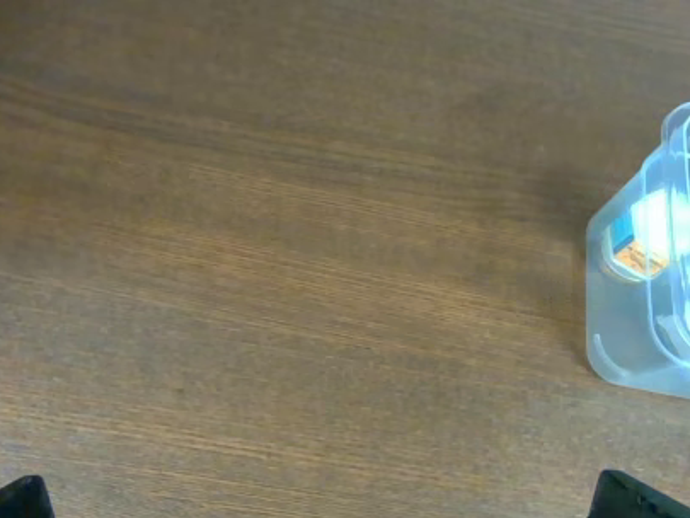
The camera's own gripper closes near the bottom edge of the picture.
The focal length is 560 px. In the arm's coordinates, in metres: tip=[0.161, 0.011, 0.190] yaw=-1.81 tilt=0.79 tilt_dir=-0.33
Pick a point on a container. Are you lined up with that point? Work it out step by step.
Container: at (624, 324)
Spot straight below the gripper: (288, 500)
Error right in the picture ≈ 0.181 m
Error up in the picture ≈ 0.093 m
Picture right, in the arm's axes = (cos(yaw), sin(yaw)) = (cos(-1.81), sin(-1.81)) = (-0.237, -0.972)
Picture up, in the arm's axes = (-sin(yaw), cos(yaw)) = (0.972, -0.237)
Move = error right · picture right + error up · picture up = 0.181 · (-0.237, -0.972) + 0.093 · (0.972, -0.237) = (0.047, -0.198) m
Target = tip + move = (0.161, 0.011) + (0.047, -0.198) = (0.208, -0.187) m
Length of the move = √(0.047² + (-0.198)²) = 0.204 m
Lined up (within 0.02 m)? 0.204 ≥ 0.02, so no
